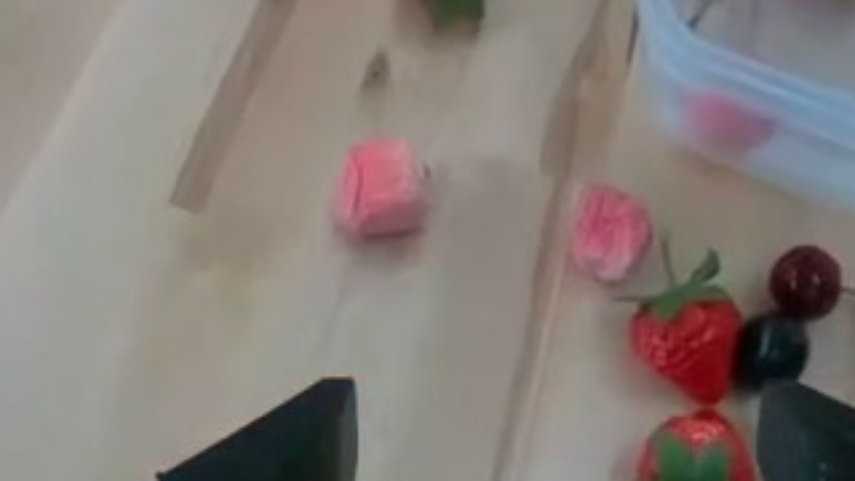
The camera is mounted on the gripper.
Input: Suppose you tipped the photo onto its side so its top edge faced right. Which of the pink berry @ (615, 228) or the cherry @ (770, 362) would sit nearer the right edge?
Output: the pink berry
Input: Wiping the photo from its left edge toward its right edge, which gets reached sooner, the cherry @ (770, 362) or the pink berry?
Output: the pink berry
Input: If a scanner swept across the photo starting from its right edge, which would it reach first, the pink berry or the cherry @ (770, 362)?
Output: the cherry
